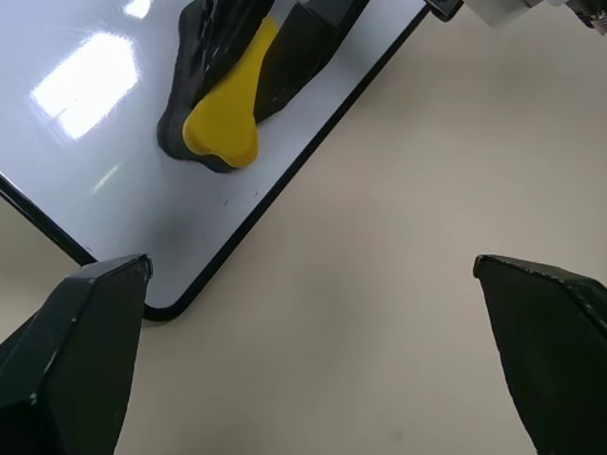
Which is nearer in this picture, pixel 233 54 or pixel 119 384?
pixel 119 384

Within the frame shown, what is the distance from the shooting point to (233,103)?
168mm

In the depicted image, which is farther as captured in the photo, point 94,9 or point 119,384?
point 94,9

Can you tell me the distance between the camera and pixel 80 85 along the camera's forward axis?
166 mm

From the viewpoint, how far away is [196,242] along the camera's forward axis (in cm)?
18.6

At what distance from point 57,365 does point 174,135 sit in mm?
129

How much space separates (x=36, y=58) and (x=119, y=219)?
0.061 meters

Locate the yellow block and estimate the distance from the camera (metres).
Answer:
(227,115), 0.167 metres

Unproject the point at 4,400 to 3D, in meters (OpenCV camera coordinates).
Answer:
(-0.035, 0.020, 0.056)

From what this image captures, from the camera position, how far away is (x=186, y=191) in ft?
0.606

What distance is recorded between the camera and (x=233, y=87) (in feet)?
0.545

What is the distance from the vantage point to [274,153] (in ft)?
0.680

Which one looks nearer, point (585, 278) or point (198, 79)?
point (585, 278)

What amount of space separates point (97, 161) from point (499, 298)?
13.5 cm

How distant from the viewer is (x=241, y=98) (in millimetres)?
169

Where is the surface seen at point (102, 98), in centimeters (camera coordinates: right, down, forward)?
(-7.1, -4.6, 16.9)

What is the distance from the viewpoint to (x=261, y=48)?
0.555 feet

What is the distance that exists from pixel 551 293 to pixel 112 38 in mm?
162
